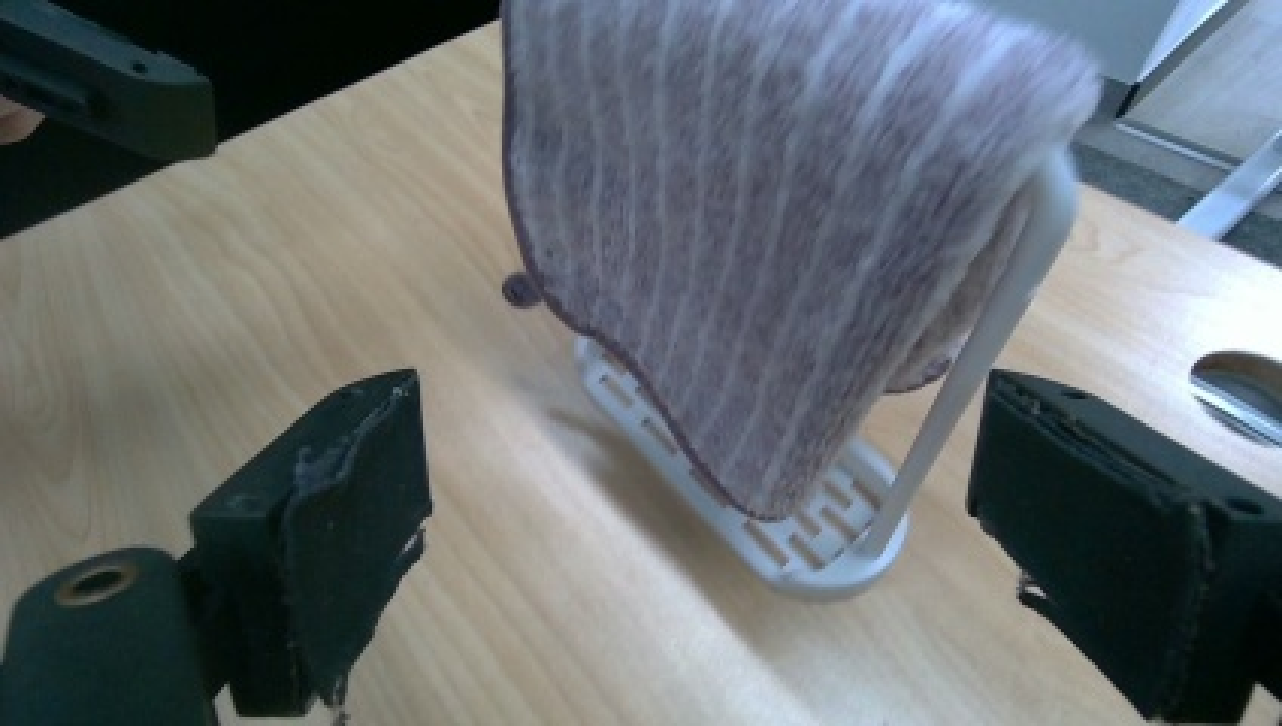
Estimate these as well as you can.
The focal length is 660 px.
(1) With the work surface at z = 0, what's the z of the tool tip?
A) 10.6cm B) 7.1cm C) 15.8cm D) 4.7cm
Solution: C)
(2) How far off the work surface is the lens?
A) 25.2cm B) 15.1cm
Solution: A)
